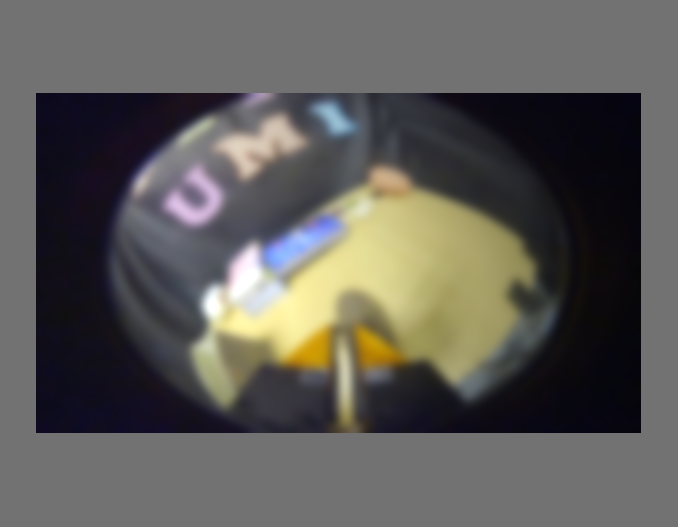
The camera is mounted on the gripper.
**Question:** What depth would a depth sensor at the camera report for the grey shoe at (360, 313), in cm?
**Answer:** approximately 26.6 centimeters

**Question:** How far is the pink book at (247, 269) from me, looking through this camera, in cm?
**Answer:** approximately 44.7 centimeters

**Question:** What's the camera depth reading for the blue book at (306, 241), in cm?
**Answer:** approximately 48.7 centimeters

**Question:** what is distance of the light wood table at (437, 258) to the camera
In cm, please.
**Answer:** approximately 33.7 centimeters

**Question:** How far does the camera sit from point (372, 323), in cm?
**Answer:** approximately 25.3 centimeters

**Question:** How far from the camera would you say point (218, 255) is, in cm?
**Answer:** approximately 65.9 centimeters

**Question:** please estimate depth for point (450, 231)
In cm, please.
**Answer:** approximately 36.6 centimeters

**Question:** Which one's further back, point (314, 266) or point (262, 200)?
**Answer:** point (262, 200)

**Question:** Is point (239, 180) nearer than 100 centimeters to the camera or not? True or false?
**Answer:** true

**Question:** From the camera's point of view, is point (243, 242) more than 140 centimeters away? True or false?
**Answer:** false

